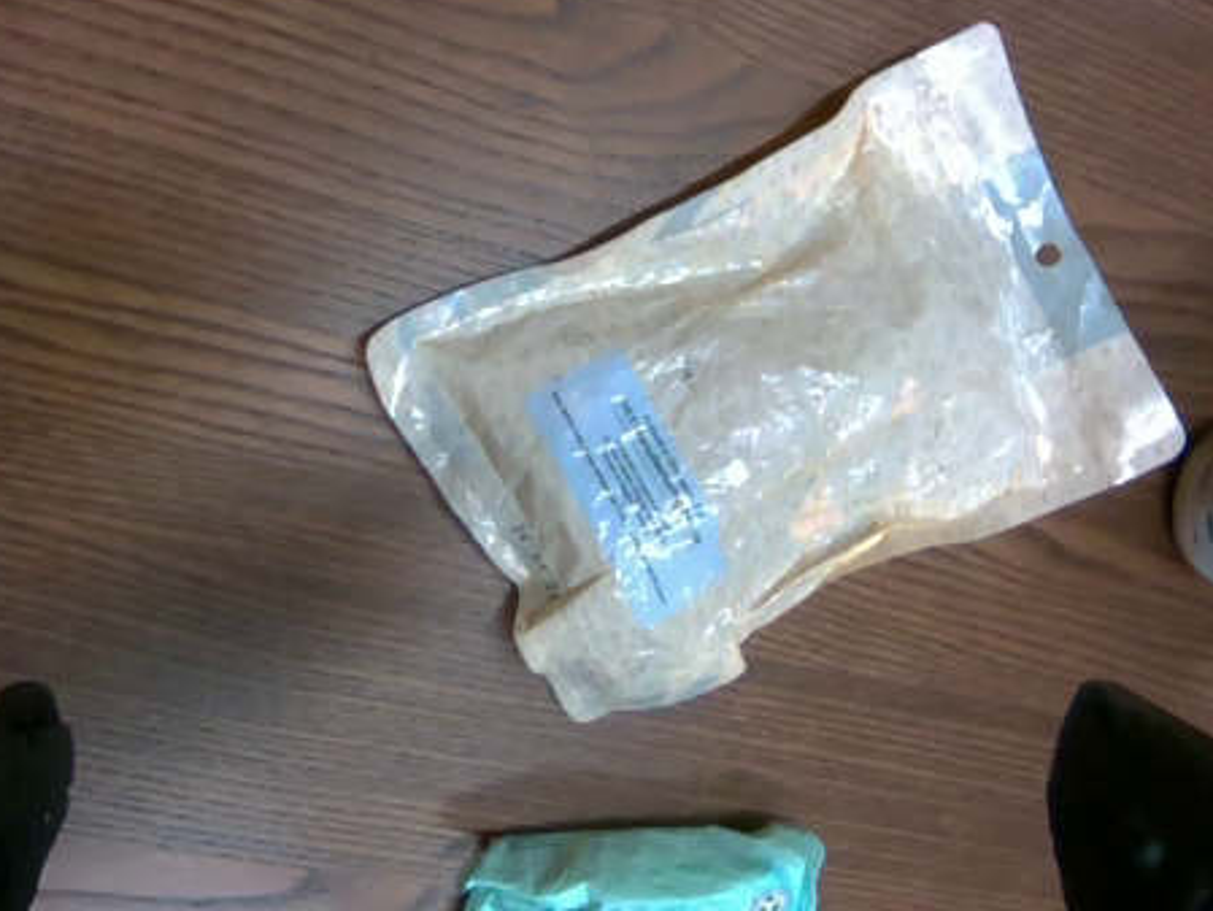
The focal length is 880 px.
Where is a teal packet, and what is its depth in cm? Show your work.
Location: (703, 869)
Edges: (476, 867), (819, 867)
Span in pixels = 819 - 476 = 343 px
Physical span: about 11.3 cm
Depth = focal length * physical span / span in pixels = 880 * 11.3 / 343 = 29.0 cm
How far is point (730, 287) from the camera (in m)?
0.27
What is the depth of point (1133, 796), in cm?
7.7
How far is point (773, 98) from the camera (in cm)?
29.0
